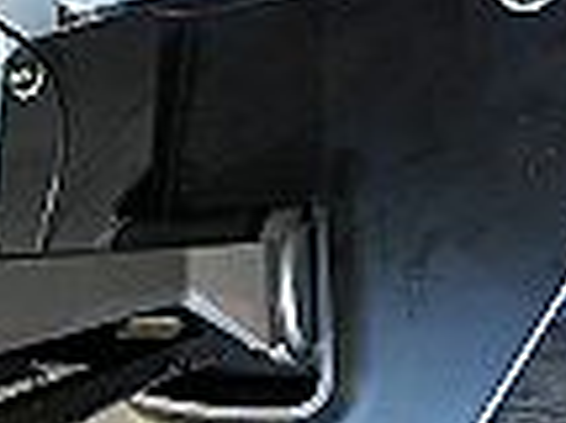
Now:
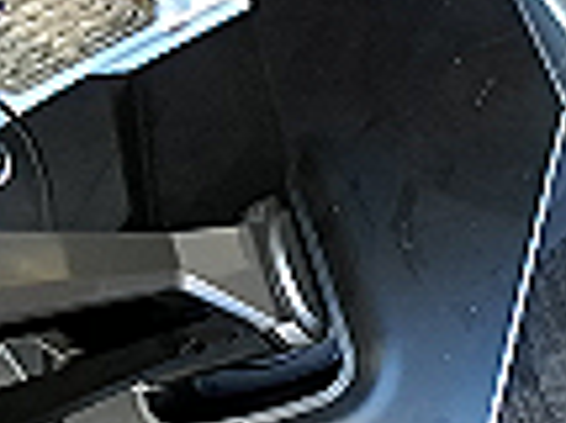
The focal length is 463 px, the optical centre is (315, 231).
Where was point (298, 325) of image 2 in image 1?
[287, 348]
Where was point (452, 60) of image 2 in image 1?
[519, 117]
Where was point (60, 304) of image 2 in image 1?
[60, 331]
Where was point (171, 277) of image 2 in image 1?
[177, 295]
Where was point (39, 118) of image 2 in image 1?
[79, 40]
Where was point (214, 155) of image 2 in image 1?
[248, 132]
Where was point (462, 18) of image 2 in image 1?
[544, 76]
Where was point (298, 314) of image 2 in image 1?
[289, 335]
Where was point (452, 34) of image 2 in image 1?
[527, 89]
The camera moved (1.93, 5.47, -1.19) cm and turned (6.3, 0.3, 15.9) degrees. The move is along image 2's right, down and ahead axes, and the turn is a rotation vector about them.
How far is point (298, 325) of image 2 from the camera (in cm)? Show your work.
Match in image 1: (287, 348)
Lens distortion: small
Corrected for the turn = (287, 348) rotated by (-6.3, -0.3, -15.9) degrees = (325, 407)
Shift in y = 407 - 325 = 82 px
Pixels from centre = 407 - 231 = 176 px
Depth = (focal length × move down - pixels from centre × move ahead) / shift = (463 × 5.47 - 176 × (-1.19)) / 82 = (2532.61 - (-209.44)) / 82 = 2742.05 / 82 = 33.4 cm
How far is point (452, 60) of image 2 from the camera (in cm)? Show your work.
Match in image 1: (519, 117)
Lens distortion: small
Corrected for the turn = (519, 117) rotated by (-6.3, -0.3, -15.9) degrees = (480, 120)
Shift in y = 120 - 60 = 60 px
Pixels from centre = 120 - 231 = -111 px
Depth = (focal length × move down - pixels from centre × move ahead) / shift = (463 × 5.47 - (-111) × (-1.19)) / 60 = (2532.61 - 132.09) / 60 = 2400.52 / 60 = 40.0 cm
